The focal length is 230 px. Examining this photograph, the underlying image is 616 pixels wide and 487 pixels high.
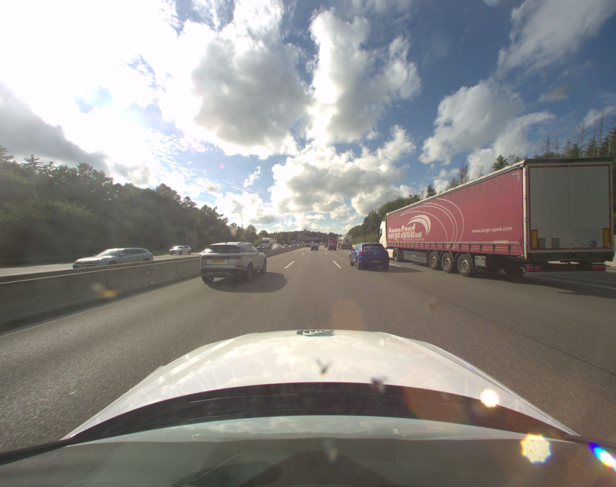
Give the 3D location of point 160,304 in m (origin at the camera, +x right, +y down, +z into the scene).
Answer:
(-3.99, 1.62, 6.04)

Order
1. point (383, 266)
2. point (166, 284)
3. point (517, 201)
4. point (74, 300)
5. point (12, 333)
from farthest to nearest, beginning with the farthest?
point (383, 266) → point (166, 284) → point (517, 201) → point (74, 300) → point (12, 333)

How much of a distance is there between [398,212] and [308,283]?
11549 mm

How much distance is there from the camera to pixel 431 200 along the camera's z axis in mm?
12583

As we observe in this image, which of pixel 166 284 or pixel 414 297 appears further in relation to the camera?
pixel 166 284

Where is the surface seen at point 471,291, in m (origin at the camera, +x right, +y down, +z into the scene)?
(4.84, 1.48, 7.02)

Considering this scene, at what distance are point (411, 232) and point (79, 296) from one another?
1591 centimetres

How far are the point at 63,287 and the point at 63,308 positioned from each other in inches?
21.8

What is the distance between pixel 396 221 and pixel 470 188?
8.65 metres

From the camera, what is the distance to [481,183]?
881 cm

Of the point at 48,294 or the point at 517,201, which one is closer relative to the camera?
the point at 48,294

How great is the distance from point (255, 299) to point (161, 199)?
78650 millimetres

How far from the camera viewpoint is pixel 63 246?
32.3 metres

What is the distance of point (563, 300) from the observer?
581 cm

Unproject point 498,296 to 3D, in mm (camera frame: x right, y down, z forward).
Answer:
(5049, 1459, 6267)

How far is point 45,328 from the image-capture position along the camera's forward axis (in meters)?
4.41

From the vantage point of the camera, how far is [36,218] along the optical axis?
2739 cm

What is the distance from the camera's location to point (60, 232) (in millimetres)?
31899

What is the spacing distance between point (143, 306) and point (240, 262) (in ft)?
10.4

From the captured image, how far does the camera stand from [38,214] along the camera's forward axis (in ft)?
94.7

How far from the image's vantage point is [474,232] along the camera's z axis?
9213 millimetres

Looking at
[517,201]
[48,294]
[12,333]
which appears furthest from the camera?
[517,201]

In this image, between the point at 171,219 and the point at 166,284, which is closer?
the point at 166,284
